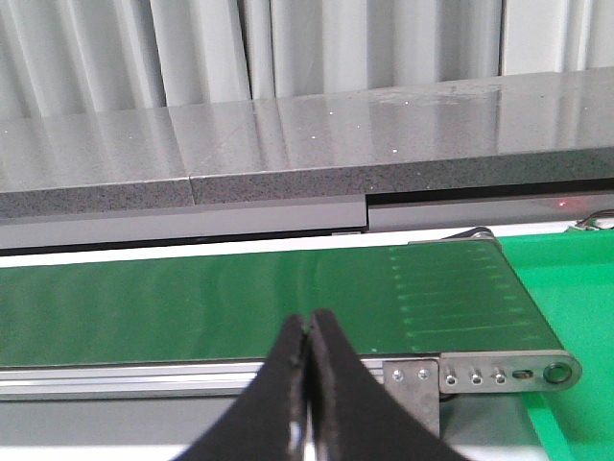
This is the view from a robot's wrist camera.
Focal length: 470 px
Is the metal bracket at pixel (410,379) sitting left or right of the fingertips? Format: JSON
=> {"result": "right"}
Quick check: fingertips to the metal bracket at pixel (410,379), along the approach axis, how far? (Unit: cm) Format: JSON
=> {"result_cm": 14.5}
